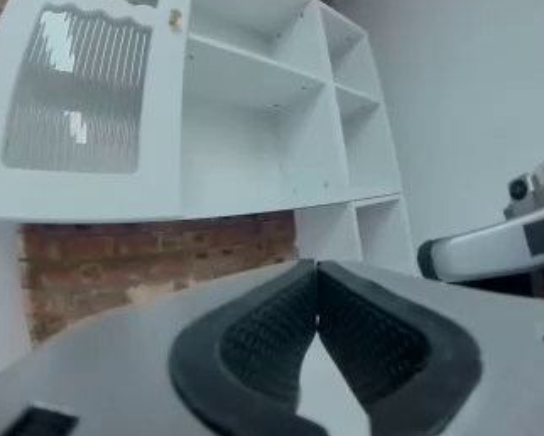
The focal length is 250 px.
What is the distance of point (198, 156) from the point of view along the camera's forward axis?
64.9 centimetres

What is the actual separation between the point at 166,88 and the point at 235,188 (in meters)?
0.38

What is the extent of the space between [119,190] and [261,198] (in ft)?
1.52

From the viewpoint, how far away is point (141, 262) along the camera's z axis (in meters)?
0.63

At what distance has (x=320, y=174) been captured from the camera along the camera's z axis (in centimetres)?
66.9

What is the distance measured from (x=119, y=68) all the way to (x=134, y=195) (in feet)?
0.65

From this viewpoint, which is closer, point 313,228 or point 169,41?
point 169,41

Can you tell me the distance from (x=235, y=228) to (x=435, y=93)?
3.197 ft

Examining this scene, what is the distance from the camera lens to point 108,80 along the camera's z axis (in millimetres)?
325

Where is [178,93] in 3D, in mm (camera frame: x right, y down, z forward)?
(-155, -186, 365)

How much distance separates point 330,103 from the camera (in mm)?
609

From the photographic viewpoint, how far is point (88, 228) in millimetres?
565

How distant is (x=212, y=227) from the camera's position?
74.2 cm

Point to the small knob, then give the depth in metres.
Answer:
(176, 19), 0.342 metres

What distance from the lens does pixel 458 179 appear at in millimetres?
863

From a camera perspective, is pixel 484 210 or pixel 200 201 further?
pixel 484 210

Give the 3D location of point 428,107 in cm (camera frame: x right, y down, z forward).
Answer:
(67.7, -45.3, 89.8)

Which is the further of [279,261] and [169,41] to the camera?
[279,261]
